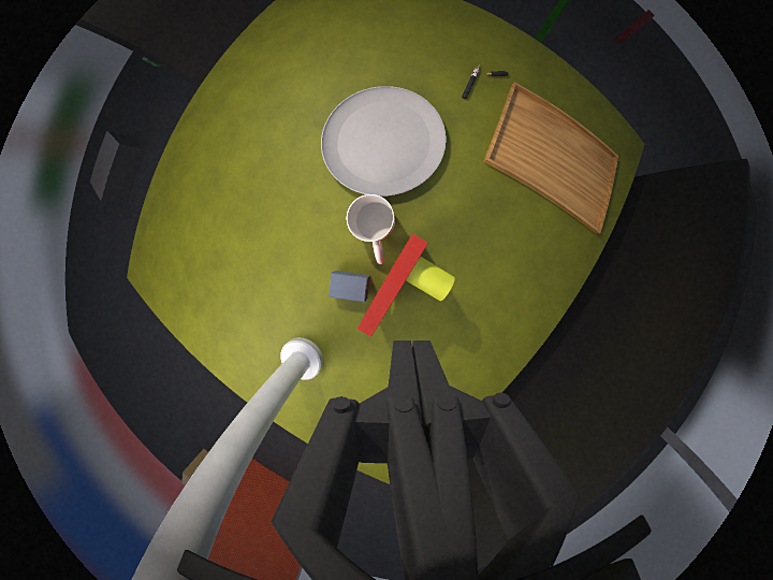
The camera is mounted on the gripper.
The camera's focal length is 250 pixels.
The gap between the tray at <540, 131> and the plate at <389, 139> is 3 inches.
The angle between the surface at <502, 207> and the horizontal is 0°.
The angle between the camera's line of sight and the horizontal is 78°.
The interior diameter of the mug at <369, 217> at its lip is 3 inches.
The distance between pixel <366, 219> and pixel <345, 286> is 5 inches.
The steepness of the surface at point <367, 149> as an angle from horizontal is 0°.
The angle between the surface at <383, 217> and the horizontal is 0°.
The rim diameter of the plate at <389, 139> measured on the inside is 9 inches.
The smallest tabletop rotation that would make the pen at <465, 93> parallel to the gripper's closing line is 67°.
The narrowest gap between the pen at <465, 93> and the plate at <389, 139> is 3 inches.
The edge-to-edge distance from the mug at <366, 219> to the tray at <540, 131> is 7 inches.
